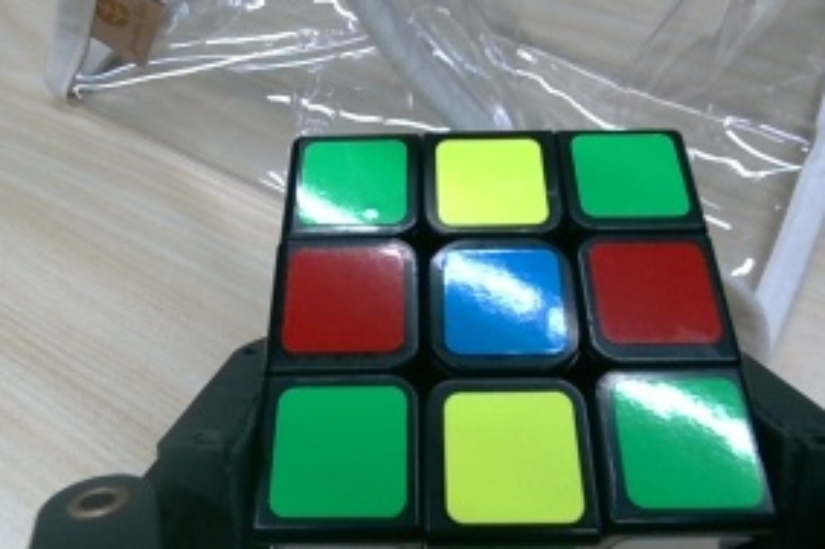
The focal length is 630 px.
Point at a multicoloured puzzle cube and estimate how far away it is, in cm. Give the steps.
Position in the image: (509, 437)
Edge pixels: (268, 357), (736, 357)
Size in pixels = 736 - 268 = 468 px
Physical size ~ 4.8 cm
Distance = focal length * physical size / size in pixels = 630 * 4.8 / 468 = 6.5 cm
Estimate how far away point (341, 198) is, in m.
0.073
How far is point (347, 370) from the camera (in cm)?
6.4
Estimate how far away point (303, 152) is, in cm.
7.7
